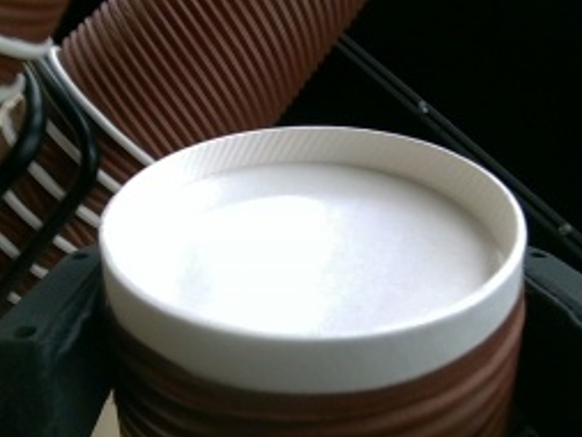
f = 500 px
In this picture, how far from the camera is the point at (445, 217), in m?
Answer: 0.091 m.
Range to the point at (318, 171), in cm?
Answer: 10.5 cm.
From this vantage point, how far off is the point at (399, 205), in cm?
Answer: 9.4 cm.
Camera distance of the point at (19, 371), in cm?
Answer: 6.3 cm.
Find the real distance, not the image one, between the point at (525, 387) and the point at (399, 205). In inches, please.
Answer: 1.5 in.
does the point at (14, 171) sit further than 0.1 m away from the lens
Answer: Yes.
